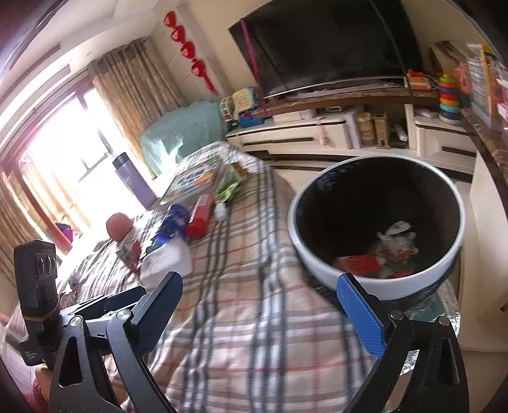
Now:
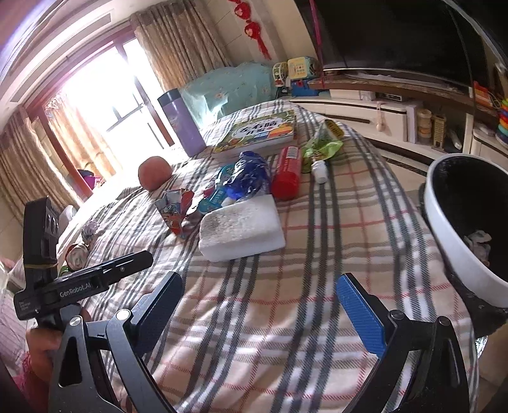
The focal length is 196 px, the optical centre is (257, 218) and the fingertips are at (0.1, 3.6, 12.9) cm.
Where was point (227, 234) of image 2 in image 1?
[154, 268]
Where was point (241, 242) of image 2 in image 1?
[161, 273]
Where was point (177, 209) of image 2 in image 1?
[131, 256]
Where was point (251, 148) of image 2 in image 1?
[181, 200]
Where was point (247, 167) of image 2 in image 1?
[166, 221]
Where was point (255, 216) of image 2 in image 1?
[169, 254]
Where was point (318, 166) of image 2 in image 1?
[218, 208]
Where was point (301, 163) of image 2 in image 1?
[211, 207]
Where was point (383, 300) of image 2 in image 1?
[247, 301]
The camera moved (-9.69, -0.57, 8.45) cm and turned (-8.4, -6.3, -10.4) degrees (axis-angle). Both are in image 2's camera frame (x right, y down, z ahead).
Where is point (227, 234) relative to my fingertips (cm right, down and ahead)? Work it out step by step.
Same point in image 1: (154, 268)
Lens distortion: too large to triangulate
Depth by eye ≈ 18.0 cm
Right of the camera = (x − centre x) × depth ÷ focal length = (227 − 257) × 18.0 ÷ 196 = -2.8 cm
Down from the camera = (y − centre y) × depth ÷ focal length = (234 − 218) × 18.0 ÷ 196 = 1.5 cm
Offset = (right, down, depth) − fingertips = (-2.8, 1.5, 18.0) − (0.1, 3.6, 12.9) = (-2.9, -2.1, 5.1) cm
Would closing now pinch that exact spot? no
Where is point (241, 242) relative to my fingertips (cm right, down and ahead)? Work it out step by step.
Same point in image 1: (161, 273)
Lens distortion: too large to triangulate
Depth by eye ≈ 17.5 cm
Right of the camera = (x − centre x) × depth ÷ focal length = (241 − 257) × 17.5 ÷ 196 = -1.4 cm
Down from the camera = (y − centre y) × depth ÷ focal length = (242 − 218) × 17.5 ÷ 196 = 2.1 cm
Offset = (right, down, depth) − fingertips = (-1.4, 2.1, 17.5) − (0.1, 3.6, 12.9) = (-1.5, -1.5, 4.6) cm
Would closing now pinch that exact spot? no
